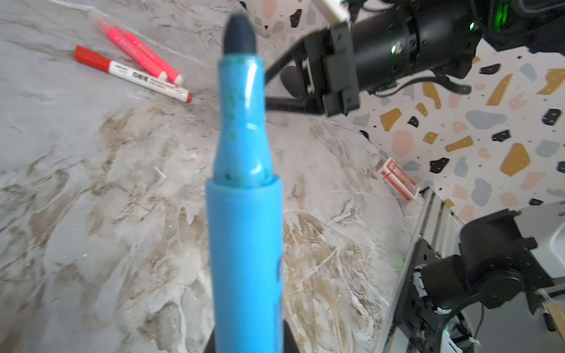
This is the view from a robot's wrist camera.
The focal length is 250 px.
What is the distance between the camera and the red card packet at (398, 179) (millimetres)? Roughly is fine. Tell me briefly.
Its depth is about 561mm.

Estimate, in the real 3D scene, the distance from the spot at pixel (102, 61) to the spot at pixel (433, 95). [millimetres] Roughly is fine. Tell me briefly.
638mm or so.

nearer the camera? the spot at pixel (433, 95) or the spot at pixel (407, 24)
Tell me briefly.
Pretty sure it's the spot at pixel (407, 24).

Where along the depth axis is the spot at pixel (519, 8), counting from the camera (millimetres)? Roughly is fine. Tell me briefly.
I'd estimate 206mm.

Identify the one closer to the camera: the spot at pixel (294, 145) or the spot at pixel (102, 61). Tell me briefly.
The spot at pixel (102, 61) is closest.

